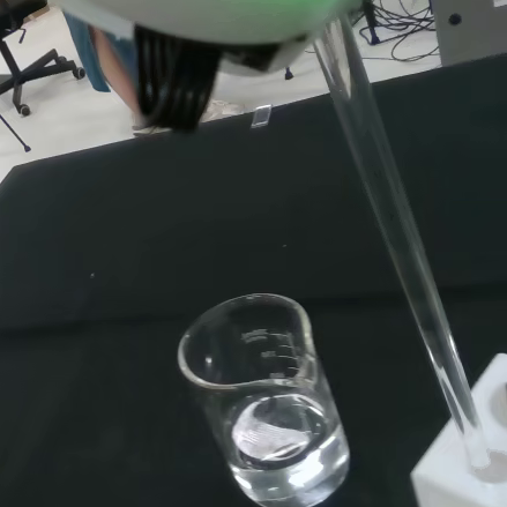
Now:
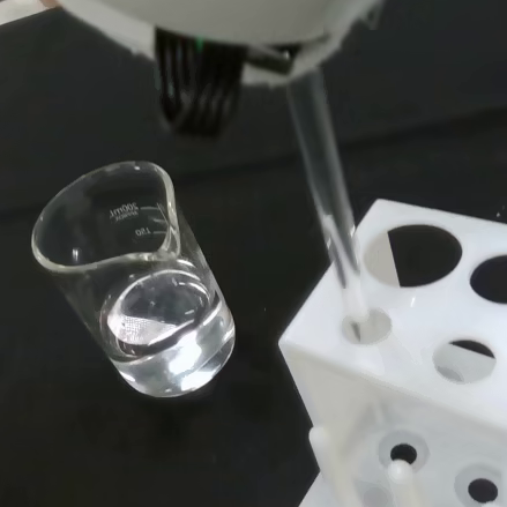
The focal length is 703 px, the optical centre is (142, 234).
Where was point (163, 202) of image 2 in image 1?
[296, 332]
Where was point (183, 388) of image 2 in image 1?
[298, 503]
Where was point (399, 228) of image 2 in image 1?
out of view
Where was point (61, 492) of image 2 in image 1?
out of view
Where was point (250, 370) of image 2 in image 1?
[362, 493]
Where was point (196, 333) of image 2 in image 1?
[316, 453]
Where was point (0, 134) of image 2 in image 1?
[117, 244]
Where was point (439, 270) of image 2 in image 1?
out of view
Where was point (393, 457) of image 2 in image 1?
out of view
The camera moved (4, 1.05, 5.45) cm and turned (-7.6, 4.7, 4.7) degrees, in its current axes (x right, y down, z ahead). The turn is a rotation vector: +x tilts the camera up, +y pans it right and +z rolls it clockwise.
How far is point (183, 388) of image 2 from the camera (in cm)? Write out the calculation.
In image 1: (298, 503)
Lens distortion: small
Corrected for the turn = (298, 503) rotated by (7.6, -4.7, -4.7) degrees = (250, 387)
Shift in x = 250 - 183 = 67 px
Pixels from centre = 250 - 142 = 108 px
Depth = (focal length * move right - pixels from centre * move ahead) / shift = (703 * 4 - 108 * 5.45) / 67 = (2812 - 588.6) / 67 = 2223.4 / 67 = 33.2 cm
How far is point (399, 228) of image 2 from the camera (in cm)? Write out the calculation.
In image 1: out of view, so can't triangulate
Depth ~ 25.4 cm
